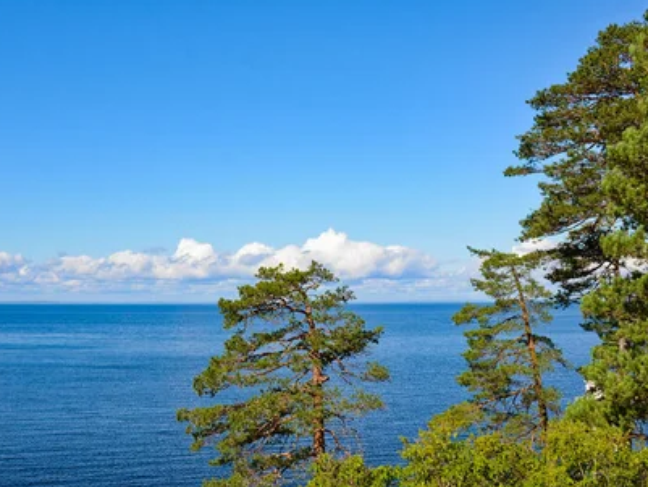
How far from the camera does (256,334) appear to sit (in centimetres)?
2778

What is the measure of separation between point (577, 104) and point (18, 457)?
146 feet

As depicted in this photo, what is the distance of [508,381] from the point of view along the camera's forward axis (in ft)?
93.3

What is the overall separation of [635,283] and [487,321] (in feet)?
35.5

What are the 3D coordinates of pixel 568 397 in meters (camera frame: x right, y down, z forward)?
(21.63, 13.63, 65.78)

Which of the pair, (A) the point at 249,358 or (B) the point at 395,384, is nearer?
(A) the point at 249,358

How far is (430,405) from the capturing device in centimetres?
6526

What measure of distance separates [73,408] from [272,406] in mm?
51289

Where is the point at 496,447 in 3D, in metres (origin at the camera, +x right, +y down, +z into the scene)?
(3.96, 4.67, 16.95)

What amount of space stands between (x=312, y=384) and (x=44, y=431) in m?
41.7

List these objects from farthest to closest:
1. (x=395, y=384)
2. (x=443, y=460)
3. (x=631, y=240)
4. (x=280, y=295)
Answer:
1. (x=395, y=384)
2. (x=280, y=295)
3. (x=631, y=240)
4. (x=443, y=460)

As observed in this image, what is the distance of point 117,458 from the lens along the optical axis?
167ft

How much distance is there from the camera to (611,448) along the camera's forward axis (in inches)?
622

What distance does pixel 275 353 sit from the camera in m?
27.0

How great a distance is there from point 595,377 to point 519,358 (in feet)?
32.8

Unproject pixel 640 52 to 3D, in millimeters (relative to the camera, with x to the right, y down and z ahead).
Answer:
(8692, -5245, 20257)

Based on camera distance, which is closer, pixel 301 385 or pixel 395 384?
pixel 301 385

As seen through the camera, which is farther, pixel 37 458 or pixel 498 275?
pixel 37 458

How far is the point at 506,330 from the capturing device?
29.0m

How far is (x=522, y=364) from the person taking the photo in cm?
2917

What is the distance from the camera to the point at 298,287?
27.8m

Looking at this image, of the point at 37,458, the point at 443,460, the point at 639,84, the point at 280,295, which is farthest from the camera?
the point at 37,458

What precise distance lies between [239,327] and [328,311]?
3.72 m
